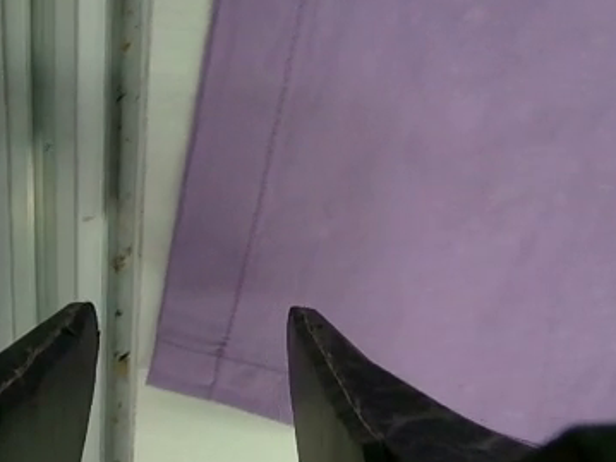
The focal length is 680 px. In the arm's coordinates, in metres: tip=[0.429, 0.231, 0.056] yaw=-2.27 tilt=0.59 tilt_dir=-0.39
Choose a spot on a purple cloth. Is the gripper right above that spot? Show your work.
Purple cloth: at (484, 141)
Where the gripper would land: (223, 264)
Offset right in the picture ≈ 0.063 m
Offset up in the picture ≈ 0.036 m
Picture right, in the arm's axes = (cos(yaw), sin(yaw)) = (cos(-2.27), sin(-2.27)) = (-0.644, -0.765)
Picture up, in the arm's axes = (-sin(yaw), cos(yaw)) = (0.765, -0.644)
Move = offset right * picture right + offset up * picture up = 0.063 * (-0.644, -0.765) + 0.036 * (0.765, -0.644) = (-0.013, -0.071) m
Target = tip + move = (0.429, 0.231) + (-0.013, -0.071) = (0.416, 0.160) m
Distance to move = sqrt((-0.013)^2 + (-0.071)^2) = 0.072 m
Lined up (within 0.02 m)? 0.072 >= 0.02, so no
